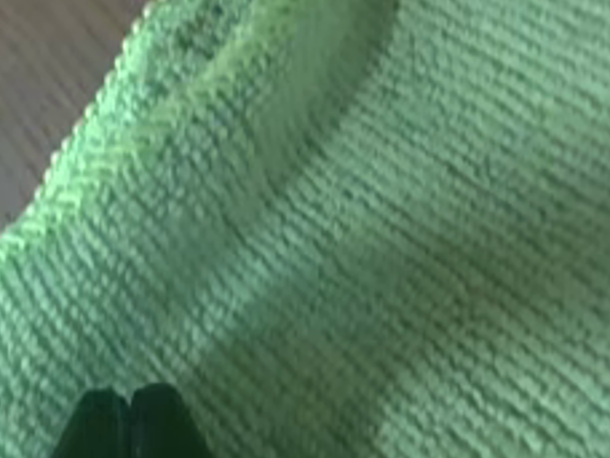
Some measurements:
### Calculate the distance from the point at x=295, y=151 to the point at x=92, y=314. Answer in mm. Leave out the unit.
33

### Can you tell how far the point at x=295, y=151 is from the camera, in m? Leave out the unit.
0.112

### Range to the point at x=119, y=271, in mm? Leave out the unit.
108

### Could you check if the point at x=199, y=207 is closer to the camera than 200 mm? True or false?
true

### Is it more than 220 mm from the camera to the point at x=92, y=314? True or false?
false

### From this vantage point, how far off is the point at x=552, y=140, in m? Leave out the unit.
0.102

